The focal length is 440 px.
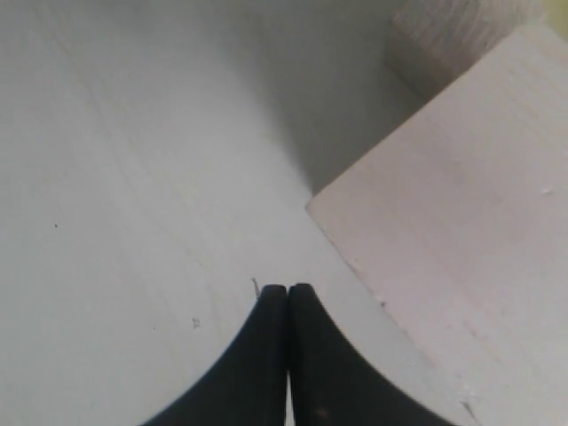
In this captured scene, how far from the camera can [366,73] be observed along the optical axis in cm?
20.2

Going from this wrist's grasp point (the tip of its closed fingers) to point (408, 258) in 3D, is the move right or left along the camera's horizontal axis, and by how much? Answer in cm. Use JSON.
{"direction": "right", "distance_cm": 3.0}

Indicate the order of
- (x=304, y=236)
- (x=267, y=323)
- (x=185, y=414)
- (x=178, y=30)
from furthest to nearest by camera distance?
1. (x=178, y=30)
2. (x=304, y=236)
3. (x=267, y=323)
4. (x=185, y=414)

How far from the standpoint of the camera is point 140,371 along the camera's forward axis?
205 millimetres

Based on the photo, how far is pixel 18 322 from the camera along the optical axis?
219mm

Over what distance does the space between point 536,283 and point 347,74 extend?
129mm

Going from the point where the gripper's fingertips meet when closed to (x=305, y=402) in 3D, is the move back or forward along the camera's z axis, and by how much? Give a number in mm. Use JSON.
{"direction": "back", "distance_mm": 53}

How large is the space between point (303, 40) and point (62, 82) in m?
0.127

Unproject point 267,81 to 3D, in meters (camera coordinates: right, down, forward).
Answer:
(-0.007, -0.055, 0.210)

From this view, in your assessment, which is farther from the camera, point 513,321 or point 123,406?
point 123,406

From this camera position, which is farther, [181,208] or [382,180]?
[181,208]

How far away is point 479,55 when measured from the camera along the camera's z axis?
15.5cm

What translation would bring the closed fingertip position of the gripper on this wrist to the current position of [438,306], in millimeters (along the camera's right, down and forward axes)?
(36, -7, -13)

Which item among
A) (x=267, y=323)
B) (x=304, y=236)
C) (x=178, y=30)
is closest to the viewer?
(x=267, y=323)

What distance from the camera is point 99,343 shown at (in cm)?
21.0

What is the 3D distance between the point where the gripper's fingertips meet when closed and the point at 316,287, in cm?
7.6

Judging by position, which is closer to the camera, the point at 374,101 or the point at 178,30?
the point at 374,101

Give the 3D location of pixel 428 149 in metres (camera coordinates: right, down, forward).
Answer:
(0.037, -0.012, 0.111)

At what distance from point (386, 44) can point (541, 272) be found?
0.383 feet

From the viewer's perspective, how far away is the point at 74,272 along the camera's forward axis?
0.216 meters

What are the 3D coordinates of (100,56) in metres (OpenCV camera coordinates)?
(-0.094, -0.072, 0.227)

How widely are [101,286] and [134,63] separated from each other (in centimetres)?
11.2

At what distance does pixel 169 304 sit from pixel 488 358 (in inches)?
5.69

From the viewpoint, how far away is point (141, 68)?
222mm

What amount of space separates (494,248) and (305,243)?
101mm

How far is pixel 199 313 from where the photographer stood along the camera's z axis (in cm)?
20.3

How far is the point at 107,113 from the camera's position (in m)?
0.222
